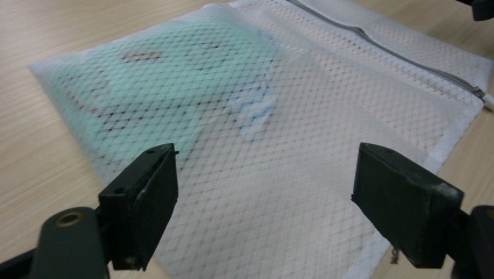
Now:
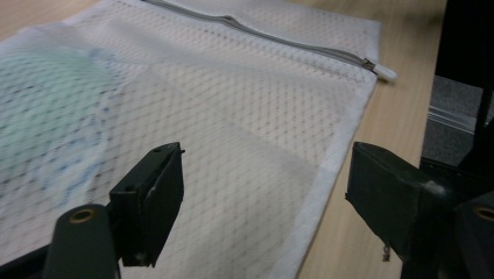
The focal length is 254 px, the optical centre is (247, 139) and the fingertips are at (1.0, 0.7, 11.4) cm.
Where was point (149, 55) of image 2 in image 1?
[303, 43]
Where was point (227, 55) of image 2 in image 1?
[355, 58]
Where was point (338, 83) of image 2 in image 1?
[449, 101]
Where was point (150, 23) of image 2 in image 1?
[293, 20]
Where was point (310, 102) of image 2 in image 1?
[426, 108]
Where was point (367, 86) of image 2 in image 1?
[474, 109]
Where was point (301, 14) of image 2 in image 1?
[418, 39]
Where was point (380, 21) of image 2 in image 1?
[491, 60]
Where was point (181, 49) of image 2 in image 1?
[318, 44]
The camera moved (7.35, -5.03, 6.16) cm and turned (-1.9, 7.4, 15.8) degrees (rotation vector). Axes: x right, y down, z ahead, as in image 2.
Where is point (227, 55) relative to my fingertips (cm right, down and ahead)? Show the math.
Match in image 1: (355, 58)
Lens distortion: small
With the camera's turn undone = (355, 58) rotated by (1.9, -7.4, -15.8) degrees = (294, 31)
Shift in x = 294 - 227 = 67 px
Pixels from centre = 294 - 247 = 47 px
Depth = (focal length · move right - pixels from centre · move ahead) / shift = (254 · 7.35 - 47 · 6.16) / 67 = (1866.9 - 289.52) / 67 = 1577.38 / 67 = 23.5 cm
Right of the camera = (x - centre x) · depth / focal length = (227 - 247) · 23.5 / 254 = -1.9 cm
Down from the camera = (y - centre y) · depth / focal length = (55 - 139) · 23.5 / 254 = -7.8 cm
Offset = (right, down, depth) - fingertips = (-1.9, -7.8, 23.5) - (1.0, 0.7, 11.4) = (-2.9, -8.5, 12.1) cm
Would the fingertips close on that exact spot? no
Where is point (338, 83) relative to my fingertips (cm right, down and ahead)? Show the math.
Match in image 1: (449, 101)
Lens distortion: small
With the camera's turn undone = (449, 101) rotated by (1.9, -7.4, -15.8) degrees = (385, 51)
Shift in x = 385 - 338 = 47 px
Pixels from centre = 385 - 247 = 138 px
Depth = (focal length · move right - pixels from centre · move ahead) / shift = (254 · 7.35 - 138 · 6.16) / 47 = (1866.9 - 850.08) / 47 = 1016.82 / 47 = 21.6 cm
Right of the camera = (x - centre x) · depth / focal length = (338 - 247) · 21.6 / 254 = 7.7 cm
Down from the camera = (y - centre y) · depth / focal length = (83 - 139) · 21.6 / 254 = -4.8 cm
Offset = (right, down, depth) - fingertips = (7.7, -4.8, 21.6) - (1.0, 0.7, 11.4) = (6.7, -5.5, 10.2) cm
Would the fingertips close on that exact spot? no
